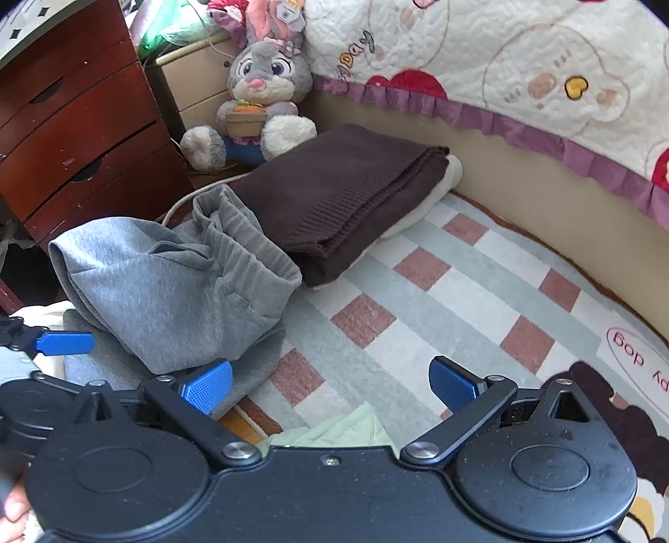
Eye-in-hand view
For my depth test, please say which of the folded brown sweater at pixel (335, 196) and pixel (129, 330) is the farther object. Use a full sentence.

Seen from the camera, of the folded brown sweater at pixel (335, 196) and pixel (129, 330) the further one is the folded brown sweater at pixel (335, 196).

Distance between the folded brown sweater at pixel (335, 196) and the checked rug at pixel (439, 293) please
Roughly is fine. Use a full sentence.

The vector from the folded brown sweater at pixel (335, 196) to the checked rug at pixel (439, 293) has a length of 21 cm.

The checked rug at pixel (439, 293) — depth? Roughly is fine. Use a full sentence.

Looking through the camera, the checked rug at pixel (439, 293) is about 45 cm away.

